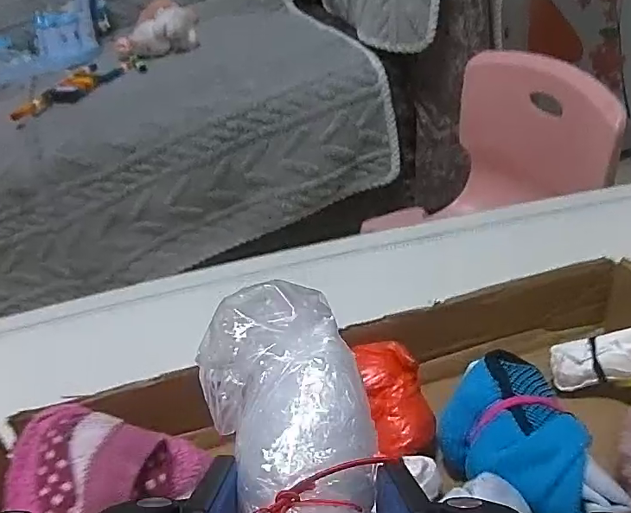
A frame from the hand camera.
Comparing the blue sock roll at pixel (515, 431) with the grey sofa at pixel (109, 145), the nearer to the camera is the blue sock roll.
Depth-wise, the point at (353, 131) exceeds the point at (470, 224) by 607 millimetres.
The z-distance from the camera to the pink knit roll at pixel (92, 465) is 210 millimetres.
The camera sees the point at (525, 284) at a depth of 312 millimetres.
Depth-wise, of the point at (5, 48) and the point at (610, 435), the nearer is the point at (610, 435).
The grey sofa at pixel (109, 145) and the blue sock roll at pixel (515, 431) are 863 millimetres apart.
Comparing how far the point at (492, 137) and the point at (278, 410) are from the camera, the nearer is the point at (278, 410).
